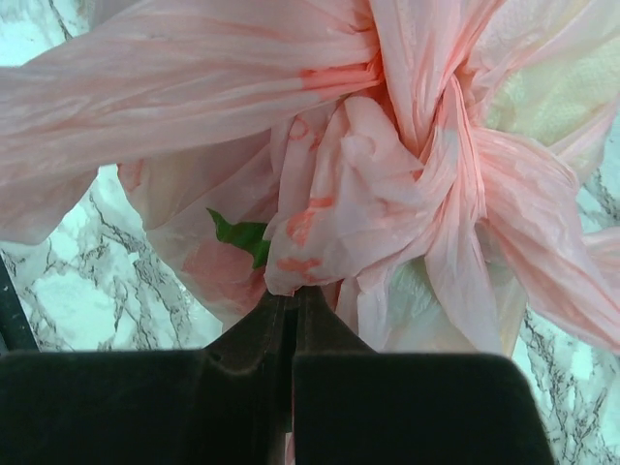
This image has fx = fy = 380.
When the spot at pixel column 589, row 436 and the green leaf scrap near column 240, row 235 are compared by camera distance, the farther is the spot at pixel column 589, row 436.
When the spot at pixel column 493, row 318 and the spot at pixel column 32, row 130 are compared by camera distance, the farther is the spot at pixel column 493, row 318.
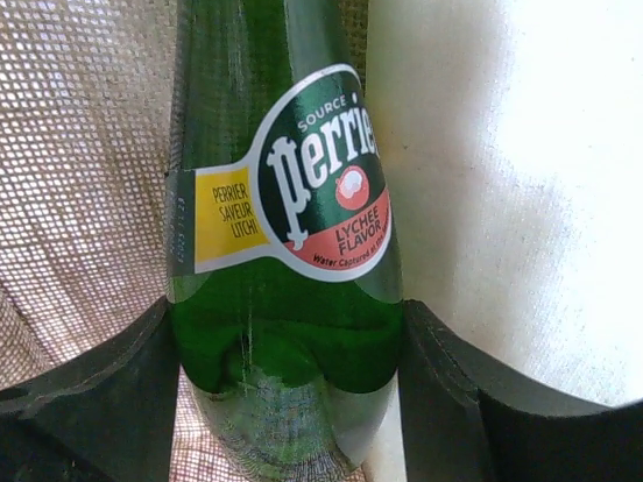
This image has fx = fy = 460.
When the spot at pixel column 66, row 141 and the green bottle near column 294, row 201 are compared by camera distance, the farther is the spot at pixel column 66, row 141.
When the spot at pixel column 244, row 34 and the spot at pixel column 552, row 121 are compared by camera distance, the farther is the spot at pixel column 552, row 121.
